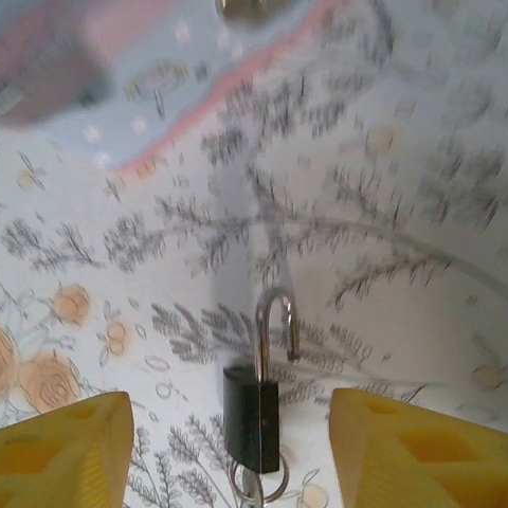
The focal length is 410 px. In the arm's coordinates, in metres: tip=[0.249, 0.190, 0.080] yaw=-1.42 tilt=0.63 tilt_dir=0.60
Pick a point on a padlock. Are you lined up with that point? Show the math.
Padlock: at (252, 418)
Going straight down, the gripper lands at: (282, 368)
Gap right in the image ≈ -0.007 m
Gap up in the image ≈ -0.013 m
Image right, in the arm's axes = (cos(yaw), sin(yaw)) = (cos(-1.42), sin(-1.42)) = (0.150, -0.989)
Image up, in the arm's axes = (-sin(yaw), cos(yaw)) = (0.989, 0.150)
Move = gap right · image right + gap up · image up = -0.007 · (0.150, -0.989) + (-0.013) · (0.989, 0.150) = (-0.014, 0.005) m
New position = tip + move = (0.249, 0.190) + (-0.014, 0.005) = (0.235, 0.195) m
Length of the move = √((-0.014)² + 0.005²) = 0.015 m
Lined up (within 0.02 m)? 0.015 < 0.02, so yes
